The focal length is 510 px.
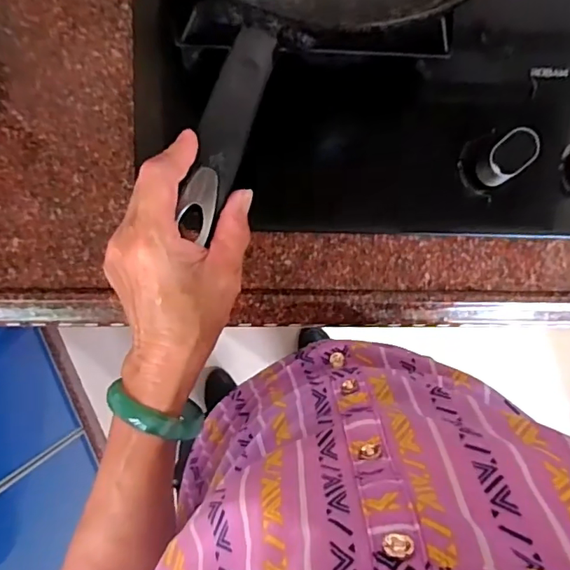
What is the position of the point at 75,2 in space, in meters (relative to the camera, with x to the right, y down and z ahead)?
(-0.191, -0.245, 0.499)

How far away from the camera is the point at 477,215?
86.2 centimetres

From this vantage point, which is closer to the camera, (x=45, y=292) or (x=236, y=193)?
(x=236, y=193)

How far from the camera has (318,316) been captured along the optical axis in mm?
501

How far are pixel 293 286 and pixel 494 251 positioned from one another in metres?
0.203

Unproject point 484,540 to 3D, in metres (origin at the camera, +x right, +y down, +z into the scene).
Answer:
(0.078, 0.101, 0.188)

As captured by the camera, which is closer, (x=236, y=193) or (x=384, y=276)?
(x=236, y=193)

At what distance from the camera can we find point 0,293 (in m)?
0.470

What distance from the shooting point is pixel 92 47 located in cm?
49.7

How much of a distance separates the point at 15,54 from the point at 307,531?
0.491 m

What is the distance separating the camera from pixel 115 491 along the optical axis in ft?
0.963

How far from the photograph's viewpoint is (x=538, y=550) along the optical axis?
185mm

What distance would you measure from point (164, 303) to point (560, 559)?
216mm

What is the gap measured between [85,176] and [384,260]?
0.296 meters

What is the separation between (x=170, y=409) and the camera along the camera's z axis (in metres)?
0.292

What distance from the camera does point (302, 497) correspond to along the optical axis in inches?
9.21

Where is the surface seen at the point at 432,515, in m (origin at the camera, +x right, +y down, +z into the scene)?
(0.062, 0.099, 0.204)

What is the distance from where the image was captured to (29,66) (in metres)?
0.492

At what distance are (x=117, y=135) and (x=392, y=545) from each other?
437 millimetres

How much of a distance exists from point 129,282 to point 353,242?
0.279 metres
